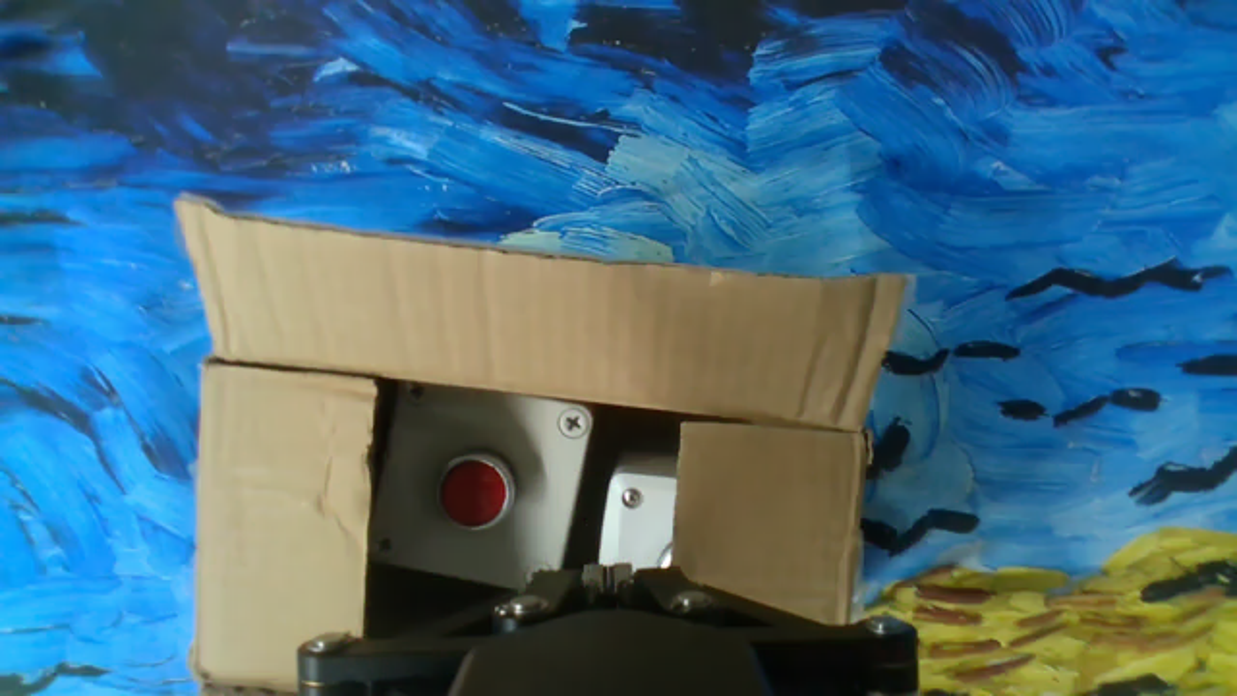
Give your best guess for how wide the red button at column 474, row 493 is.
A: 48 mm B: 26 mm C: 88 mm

B

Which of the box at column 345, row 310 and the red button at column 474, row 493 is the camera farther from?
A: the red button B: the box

A

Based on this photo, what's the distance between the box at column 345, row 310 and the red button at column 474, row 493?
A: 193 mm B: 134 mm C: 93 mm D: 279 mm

C

